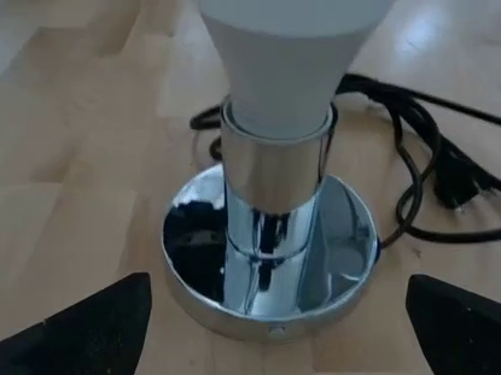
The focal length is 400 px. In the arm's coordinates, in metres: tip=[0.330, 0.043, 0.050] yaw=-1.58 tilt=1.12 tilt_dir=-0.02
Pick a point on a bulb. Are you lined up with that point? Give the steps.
Bulb: at (289, 41)
Spot straight below the gripper: (269, 369)
Error right in the picture ≈ -0.001 m
Error up in the picture ≈ 0.026 m
Picture right, in the arm's axes = (cos(yaw), sin(yaw)) = (cos(-1.58), sin(-1.58)) = (-0.009, -1.000)
Picture up, in the arm's axes = (-sin(yaw), cos(yaw)) = (1.000, -0.009)
Move = error right * picture right + error up * picture up = -0.001 * (-0.009, -1.000) + 0.026 * (1.000, -0.009) = (0.026, 0.001) m
New position = tip + move = (0.330, 0.043) + (0.026, 0.001) = (0.356, 0.044) m
Distance to move = sqrt(0.026^2 + 0.001^2) = 0.026 m
Lined up (within 0.02 m)? 0.026 >= 0.02, so no
